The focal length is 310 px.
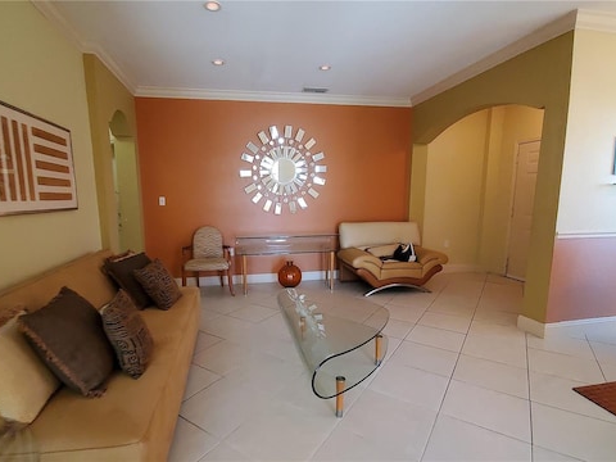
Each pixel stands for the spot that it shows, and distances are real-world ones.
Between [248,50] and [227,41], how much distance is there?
0.24 m

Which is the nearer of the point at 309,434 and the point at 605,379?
the point at 309,434

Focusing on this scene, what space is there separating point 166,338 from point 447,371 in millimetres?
1940

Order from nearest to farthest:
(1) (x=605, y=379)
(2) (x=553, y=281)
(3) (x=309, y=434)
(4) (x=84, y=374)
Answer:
(4) (x=84, y=374), (3) (x=309, y=434), (1) (x=605, y=379), (2) (x=553, y=281)

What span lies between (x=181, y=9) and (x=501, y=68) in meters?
2.91

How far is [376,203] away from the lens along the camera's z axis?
15.7 ft

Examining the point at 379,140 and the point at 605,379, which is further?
the point at 379,140

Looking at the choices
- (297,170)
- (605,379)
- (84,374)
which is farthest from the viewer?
(297,170)

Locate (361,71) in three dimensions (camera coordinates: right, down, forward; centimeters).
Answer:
(57, -174, 345)

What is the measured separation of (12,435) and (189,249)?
10.6ft

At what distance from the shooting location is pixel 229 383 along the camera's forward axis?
2.10 m

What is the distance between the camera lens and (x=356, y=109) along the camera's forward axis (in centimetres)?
450

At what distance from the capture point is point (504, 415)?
1870mm

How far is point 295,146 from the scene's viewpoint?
14.3 ft

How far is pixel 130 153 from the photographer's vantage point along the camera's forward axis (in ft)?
12.4

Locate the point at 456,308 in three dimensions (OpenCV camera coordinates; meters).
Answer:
(1.62, 0.85, 3.56)

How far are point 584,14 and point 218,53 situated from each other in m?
2.91

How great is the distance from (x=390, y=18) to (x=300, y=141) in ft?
6.97

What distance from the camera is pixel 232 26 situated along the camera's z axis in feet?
7.93

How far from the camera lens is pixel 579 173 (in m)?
2.71

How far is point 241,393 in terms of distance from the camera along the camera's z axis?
200 centimetres

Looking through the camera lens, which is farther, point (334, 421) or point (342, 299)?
point (342, 299)

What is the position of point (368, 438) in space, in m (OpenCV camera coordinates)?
(0.31, 1.08, 1.66)
